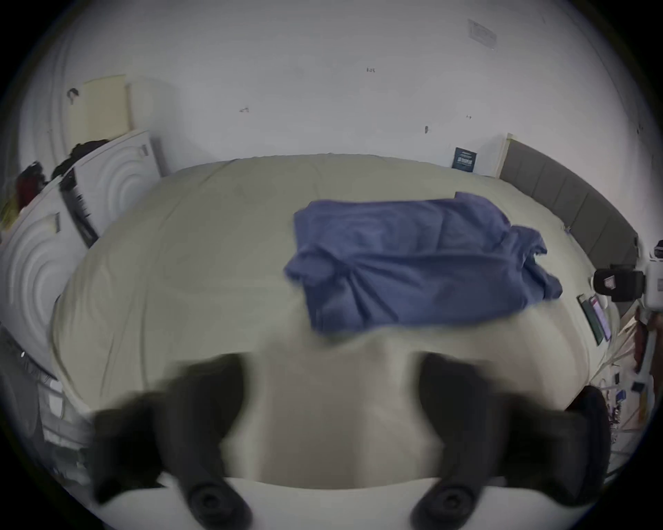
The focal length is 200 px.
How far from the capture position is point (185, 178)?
2.177 ft

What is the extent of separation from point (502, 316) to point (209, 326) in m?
0.42

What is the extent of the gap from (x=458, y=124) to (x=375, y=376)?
130.8cm

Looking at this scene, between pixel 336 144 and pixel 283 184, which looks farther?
pixel 336 144

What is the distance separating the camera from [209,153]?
35.22 inches

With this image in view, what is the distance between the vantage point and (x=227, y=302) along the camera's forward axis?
241 mm

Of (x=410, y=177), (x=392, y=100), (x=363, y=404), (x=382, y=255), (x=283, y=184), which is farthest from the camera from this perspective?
(x=392, y=100)

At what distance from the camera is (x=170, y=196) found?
0.52 meters

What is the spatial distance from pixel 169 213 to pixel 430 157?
4.156 feet

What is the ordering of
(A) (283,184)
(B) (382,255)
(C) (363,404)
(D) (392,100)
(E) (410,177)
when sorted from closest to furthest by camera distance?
(C) (363,404) → (B) (382,255) → (A) (283,184) → (E) (410,177) → (D) (392,100)

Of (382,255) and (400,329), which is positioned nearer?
(400,329)

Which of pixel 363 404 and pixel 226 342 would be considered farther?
pixel 226 342

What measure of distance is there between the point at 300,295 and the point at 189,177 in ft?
2.76

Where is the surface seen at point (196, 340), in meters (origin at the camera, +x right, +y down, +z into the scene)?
(-0.168, 0.094, 0.196)

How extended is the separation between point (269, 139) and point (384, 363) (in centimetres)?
111.6

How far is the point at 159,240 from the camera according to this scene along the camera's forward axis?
13.33 inches

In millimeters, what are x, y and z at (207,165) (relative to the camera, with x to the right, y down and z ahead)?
(-628, -506, 779)

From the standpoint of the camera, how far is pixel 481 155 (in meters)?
0.89

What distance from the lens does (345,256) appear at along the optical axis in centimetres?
28.9

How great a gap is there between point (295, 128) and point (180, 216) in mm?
763

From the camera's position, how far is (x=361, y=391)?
0.17 meters

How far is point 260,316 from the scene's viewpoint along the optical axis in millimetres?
229

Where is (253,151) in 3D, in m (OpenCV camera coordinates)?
(-0.437, -0.638, 0.921)
